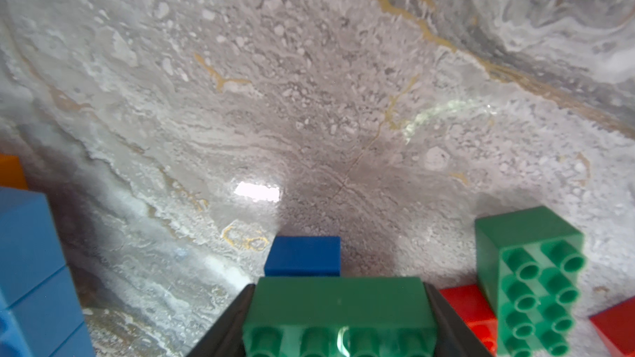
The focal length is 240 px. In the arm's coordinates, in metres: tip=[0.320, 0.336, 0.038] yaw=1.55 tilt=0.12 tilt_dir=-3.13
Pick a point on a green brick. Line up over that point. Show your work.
Green brick: at (339, 317)
Going straight down, the gripper lands at: (338, 298)
Error right in the image: about 0.000 m
Error up in the image: about 0.009 m (measured in the arm's xy plane; from this camera angle, the point appears below the landing spot)
Image right, in the arm's axes = (cos(yaw), sin(yaw)) = (cos(1.55), sin(1.55)) = (0.021, 1.000)
Image up, in the arm's axes = (-sin(yaw), cos(yaw)) = (-1.000, 0.021)
Move = error right * image right + error up * image up = 0.000 * (0.021, 1.000) + 0.009 * (-1.000, 0.021) = (-0.009, 0.000) m
Goal = tip + move = (0.320, 0.336) + (-0.009, 0.000) = (0.311, 0.336) m
Length of the move = sqrt((-0.009)^2 + 0.000^2) = 0.009 m
Lined up before the move (within 0.02 m)? 0.009 < 0.02, so yes
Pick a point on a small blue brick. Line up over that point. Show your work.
Small blue brick: at (302, 256)
Going straight down, the gripper lands at: (338, 298)
Error right in the image: about -0.016 m
Error up in the image: about 0.010 m
Image right, in the arm's axes = (cos(yaw), sin(yaw)) = (cos(1.55), sin(1.55)) = (0.021, 1.000)
Image up, in the arm's axes = (-sin(yaw), cos(yaw)) = (-1.000, 0.021)
Move = error right * image right + error up * image up = -0.016 * (0.021, 1.000) + 0.010 * (-1.000, 0.021) = (-0.010, -0.016) m
Goal = tip + move = (0.320, 0.336) + (-0.010, -0.016) = (0.310, 0.320) m
Length of the move = sqrt((-0.010)^2 + (-0.016)^2) = 0.019 m
Lined up before the move (within 0.02 m)? 0.019 < 0.02, so yes
